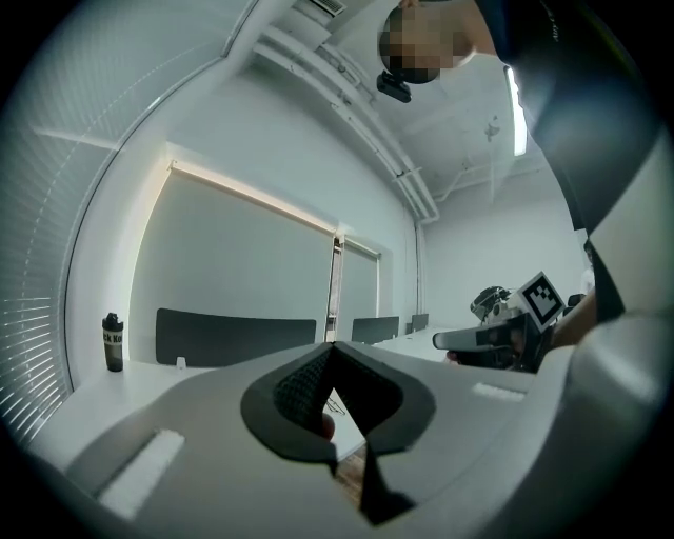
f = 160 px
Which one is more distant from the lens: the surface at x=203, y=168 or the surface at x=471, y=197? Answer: the surface at x=471, y=197
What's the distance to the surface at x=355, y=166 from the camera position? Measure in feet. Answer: approx. 5.2 feet
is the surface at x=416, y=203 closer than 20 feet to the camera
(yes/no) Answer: yes
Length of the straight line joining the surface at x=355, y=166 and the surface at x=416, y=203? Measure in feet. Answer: approx. 4.6 feet
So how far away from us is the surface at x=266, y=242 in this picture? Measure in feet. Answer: approx. 3.1 feet
